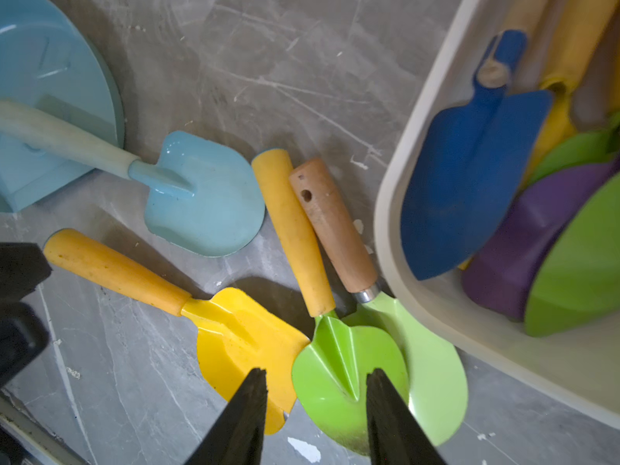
Input: If the shovel located at (245, 340) were in the middle of the frame, which direction, right or left, would the camera turn to put the light blue dustpan located at (10, 49) there instead?
Options: right | left
Output: left
Input: In the camera image, which side of the light blue dustpan located at (10, 49), right or left, is the one farther from the gripper?
Options: right | left
Output: left
